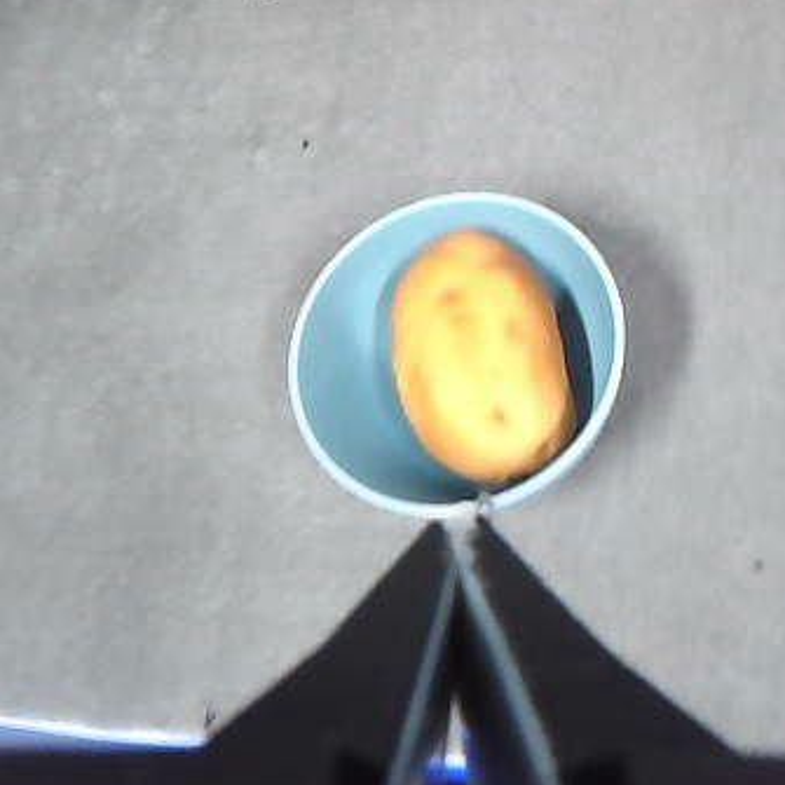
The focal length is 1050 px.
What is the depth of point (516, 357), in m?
0.359
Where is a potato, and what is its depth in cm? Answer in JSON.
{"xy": [476, 345], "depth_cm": 36.0}
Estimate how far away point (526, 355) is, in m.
0.360
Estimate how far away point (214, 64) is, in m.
0.515
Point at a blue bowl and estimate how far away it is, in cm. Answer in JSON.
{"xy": [345, 404], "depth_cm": 39.3}
